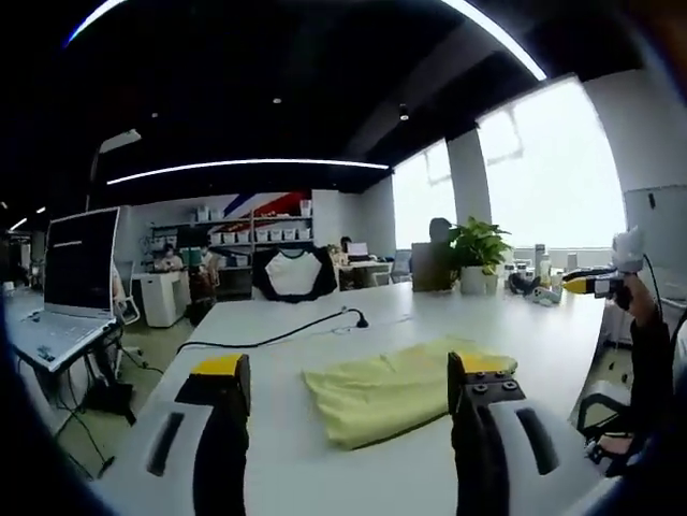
### Identify the one closer to the camera: the point at 289,253 or the folded pale yellow cloth garment seen at 403,385.
A) the point at 289,253 B) the folded pale yellow cloth garment seen at 403,385
B

### Which of these is closer to the viewer: the point at 490,133 or the point at 246,203?
A) the point at 490,133 B) the point at 246,203
A

### I need to know which is nearer the camera, the point at 498,206 or the point at 183,301.
A) the point at 498,206 B) the point at 183,301
A

### Length of the straight line joining the point at 183,301 and the folded pale yellow cloth garment seen at 403,385?
A) 699 cm B) 401 cm C) 230 cm
B

